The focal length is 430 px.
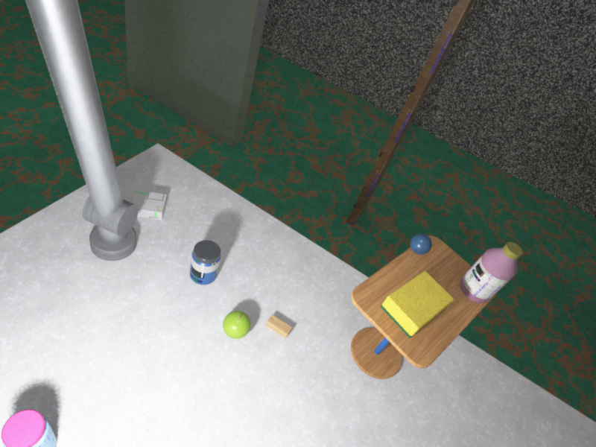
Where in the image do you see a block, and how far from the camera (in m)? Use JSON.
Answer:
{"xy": [279, 326], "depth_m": 0.968}

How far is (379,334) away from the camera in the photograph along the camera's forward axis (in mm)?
1035

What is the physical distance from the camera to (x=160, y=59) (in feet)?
8.073

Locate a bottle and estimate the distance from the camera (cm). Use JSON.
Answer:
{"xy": [491, 273], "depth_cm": 77.8}

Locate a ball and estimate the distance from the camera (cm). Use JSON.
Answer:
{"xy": [421, 243], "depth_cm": 85.3}

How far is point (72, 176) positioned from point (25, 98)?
684 mm

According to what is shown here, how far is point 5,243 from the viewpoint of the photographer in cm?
95.5

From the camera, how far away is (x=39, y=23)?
21.70 inches

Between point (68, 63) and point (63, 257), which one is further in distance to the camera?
point (63, 257)

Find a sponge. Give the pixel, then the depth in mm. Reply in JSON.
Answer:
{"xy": [416, 303], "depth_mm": 749}

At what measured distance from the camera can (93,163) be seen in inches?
30.28

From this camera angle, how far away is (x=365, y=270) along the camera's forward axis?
7.134 ft

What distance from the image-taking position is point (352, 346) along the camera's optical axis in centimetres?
99.6

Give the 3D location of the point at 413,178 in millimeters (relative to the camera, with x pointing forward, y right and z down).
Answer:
(2819, 759, -297)

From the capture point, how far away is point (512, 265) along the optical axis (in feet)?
2.516

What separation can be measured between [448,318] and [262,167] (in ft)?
6.077

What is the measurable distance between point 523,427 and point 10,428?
3.333 ft

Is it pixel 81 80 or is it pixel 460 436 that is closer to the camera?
pixel 81 80

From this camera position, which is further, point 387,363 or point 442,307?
point 387,363

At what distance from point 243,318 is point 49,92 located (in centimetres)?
225.4

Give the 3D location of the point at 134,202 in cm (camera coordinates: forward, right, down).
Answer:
(109.1, -41.7, -5.4)
